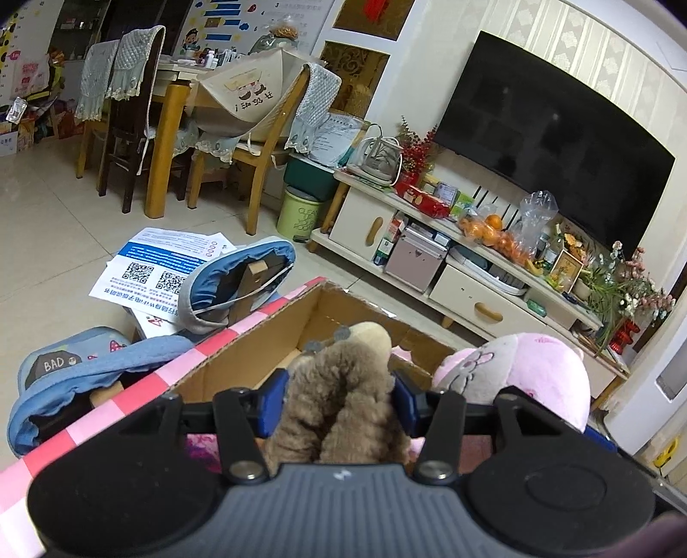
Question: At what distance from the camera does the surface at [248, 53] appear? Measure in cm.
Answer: Estimated at 127.7 centimeters.

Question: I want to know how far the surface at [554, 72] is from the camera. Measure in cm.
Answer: Around 89.6 centimeters.

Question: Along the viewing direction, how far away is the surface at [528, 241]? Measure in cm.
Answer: About 110.8 centimeters.

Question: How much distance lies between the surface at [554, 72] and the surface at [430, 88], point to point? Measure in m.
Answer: About 0.610 meters, straight-line.

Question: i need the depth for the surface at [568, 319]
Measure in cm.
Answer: The depth is 111.3 centimeters.

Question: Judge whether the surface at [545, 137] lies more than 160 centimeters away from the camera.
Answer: No

